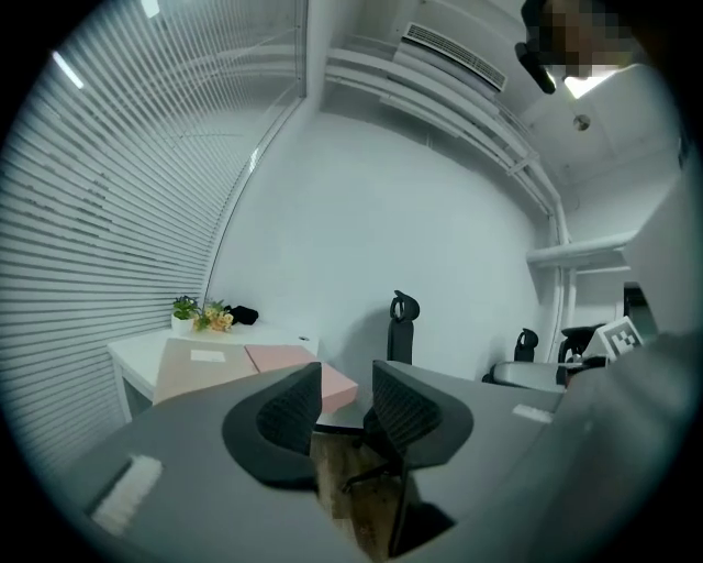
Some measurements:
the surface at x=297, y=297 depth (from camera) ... 102 centimeters
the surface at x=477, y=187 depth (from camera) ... 141 centimeters
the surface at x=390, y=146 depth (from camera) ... 126 centimeters
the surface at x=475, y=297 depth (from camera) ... 126 centimeters
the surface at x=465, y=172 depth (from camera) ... 141 centimeters
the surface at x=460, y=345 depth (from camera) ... 120 centimeters
